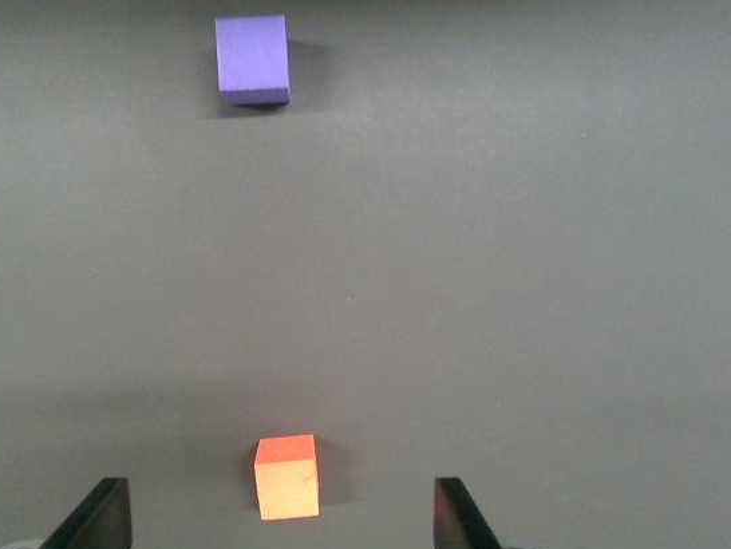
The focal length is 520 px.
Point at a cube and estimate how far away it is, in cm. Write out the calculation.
Pixel: (251, 42)
Edge pixels: (217, 63), (286, 58)
Span in the image = sqrt((286 - 217)**2 + (63 - 58)**2) = 69 px
True span ~ 6.1 cm
Depth = focal length * true span / span in the image = 520 * 6.1 / 69 = 46.0 cm
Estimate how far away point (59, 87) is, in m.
0.512
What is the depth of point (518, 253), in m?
0.539
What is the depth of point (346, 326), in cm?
55.4
